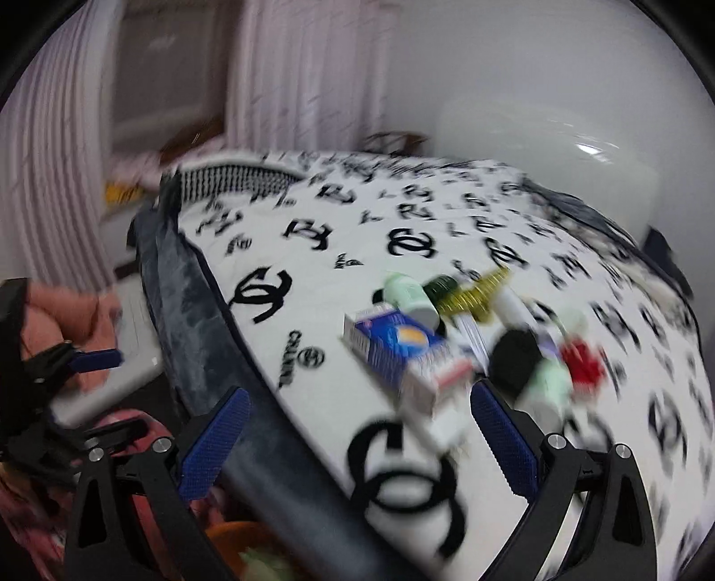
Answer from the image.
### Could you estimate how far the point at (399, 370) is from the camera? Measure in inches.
8.1 inches

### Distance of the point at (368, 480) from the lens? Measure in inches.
6.6 inches

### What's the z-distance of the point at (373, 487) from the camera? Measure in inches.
6.5 inches

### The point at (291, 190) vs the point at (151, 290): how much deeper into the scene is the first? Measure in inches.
7.6 inches

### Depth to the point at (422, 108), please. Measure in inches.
73.3 inches

